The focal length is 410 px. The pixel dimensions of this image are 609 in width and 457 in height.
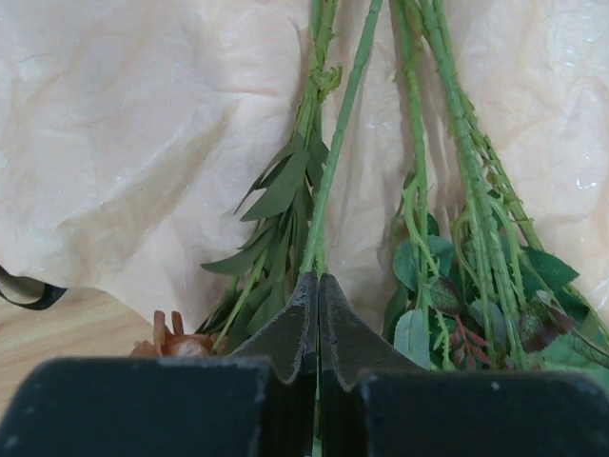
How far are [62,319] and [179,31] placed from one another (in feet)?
0.588

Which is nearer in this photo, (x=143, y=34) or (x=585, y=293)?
(x=143, y=34)

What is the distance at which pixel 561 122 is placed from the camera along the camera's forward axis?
205 mm

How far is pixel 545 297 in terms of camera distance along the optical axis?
17.9 cm

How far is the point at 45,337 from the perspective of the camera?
10.03 inches

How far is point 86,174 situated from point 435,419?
207 millimetres

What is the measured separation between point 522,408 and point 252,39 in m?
0.193

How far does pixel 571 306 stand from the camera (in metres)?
0.199

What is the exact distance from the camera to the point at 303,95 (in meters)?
0.190

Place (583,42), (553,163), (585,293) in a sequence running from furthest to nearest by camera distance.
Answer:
(585,293) > (553,163) > (583,42)

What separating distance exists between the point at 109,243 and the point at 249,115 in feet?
0.333

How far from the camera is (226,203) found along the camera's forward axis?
220 millimetres

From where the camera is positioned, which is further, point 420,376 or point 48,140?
point 48,140

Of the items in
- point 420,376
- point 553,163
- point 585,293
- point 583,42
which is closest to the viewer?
point 420,376

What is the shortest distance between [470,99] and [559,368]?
13.1cm

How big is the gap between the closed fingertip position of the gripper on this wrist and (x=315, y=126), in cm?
7.7

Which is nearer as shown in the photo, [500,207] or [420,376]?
[420,376]

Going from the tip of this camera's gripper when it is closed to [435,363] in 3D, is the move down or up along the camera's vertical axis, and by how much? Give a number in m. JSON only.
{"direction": "down", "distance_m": 0.052}

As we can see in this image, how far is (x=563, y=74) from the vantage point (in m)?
0.196

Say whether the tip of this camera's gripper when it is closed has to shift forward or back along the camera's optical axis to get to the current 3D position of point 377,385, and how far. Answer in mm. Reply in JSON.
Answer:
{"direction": "back", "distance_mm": 114}

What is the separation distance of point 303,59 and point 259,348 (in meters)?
0.151

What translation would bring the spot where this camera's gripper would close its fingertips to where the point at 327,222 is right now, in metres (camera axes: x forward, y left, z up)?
(0.074, -0.007, 0.022)

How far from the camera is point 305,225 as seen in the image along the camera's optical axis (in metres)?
0.193

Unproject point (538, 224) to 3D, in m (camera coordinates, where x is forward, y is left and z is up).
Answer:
(0.220, -0.129, 0.002)

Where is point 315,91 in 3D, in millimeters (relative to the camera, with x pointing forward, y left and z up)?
(186, -5, 62)

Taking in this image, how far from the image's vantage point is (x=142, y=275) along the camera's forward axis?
0.239 metres

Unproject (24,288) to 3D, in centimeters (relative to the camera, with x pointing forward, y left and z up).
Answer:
(23.2, 15.4, -3.3)
